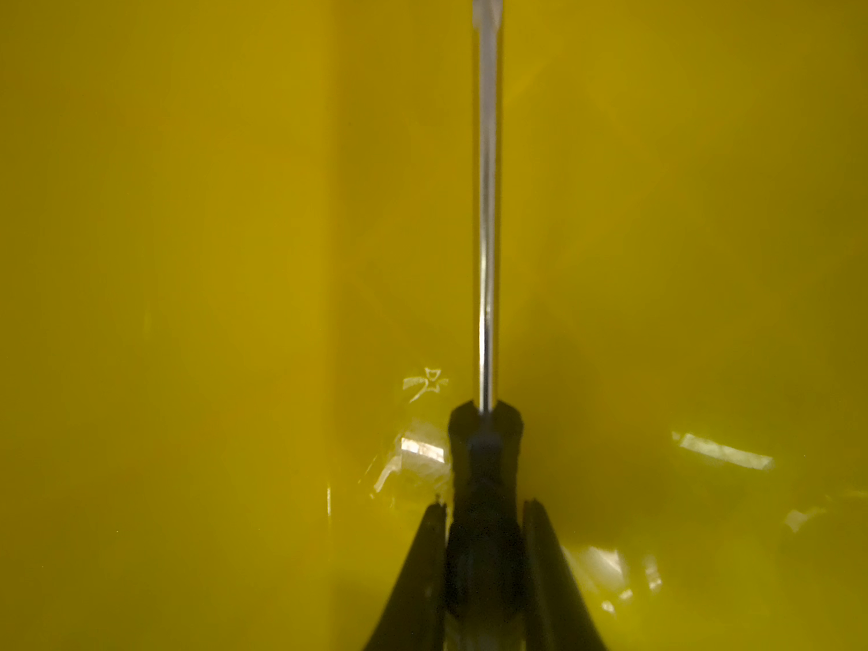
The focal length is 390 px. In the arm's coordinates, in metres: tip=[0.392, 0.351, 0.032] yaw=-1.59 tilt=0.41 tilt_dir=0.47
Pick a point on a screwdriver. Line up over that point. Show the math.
Screwdriver: at (485, 200)
Going straight down, the gripper lands at: (484, 524)
Error right in the image: about 0.003 m
Error up in the image: about 0.070 m
Image right, in the arm's axes = (cos(yaw), sin(yaw)) = (cos(-1.59), sin(-1.59)) = (-0.019, -1.000)
Image up, in the arm's axes = (-sin(yaw), cos(yaw)) = (1.000, -0.019)
Move = error right * image right + error up * image up = 0.003 * (-0.019, -1.000) + 0.070 * (1.000, -0.019) = (0.070, -0.004) m
Target = tip + move = (0.392, 0.351) + (0.070, -0.004) = (0.462, 0.347) m
Length of the move = sqrt(0.070^2 + (-0.004)^2) = 0.070 m
Lined up already (within 0.02 m)? 0.070 >= 0.02, so no
